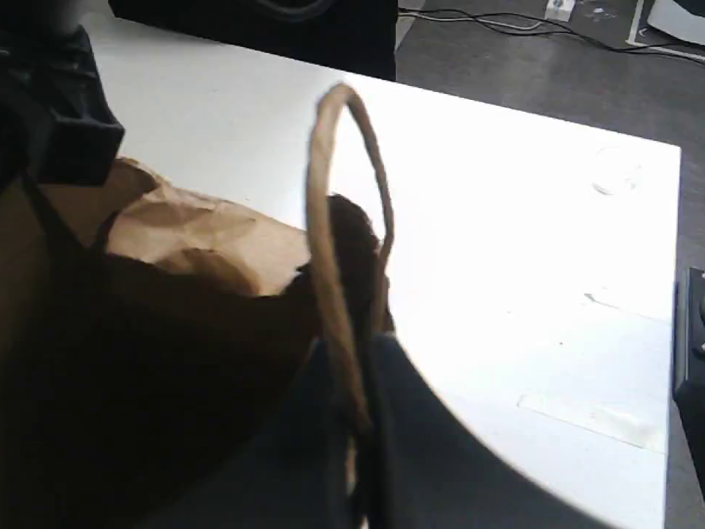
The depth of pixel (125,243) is 28.7 centimeters.
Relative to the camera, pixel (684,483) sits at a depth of 47.8 centimeters.
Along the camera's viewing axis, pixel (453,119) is 67.6 centimeters out.
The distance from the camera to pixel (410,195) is 59.9 centimeters.
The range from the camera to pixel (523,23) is 221.0 centimeters.
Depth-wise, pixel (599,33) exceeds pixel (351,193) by 156.8 centimeters.
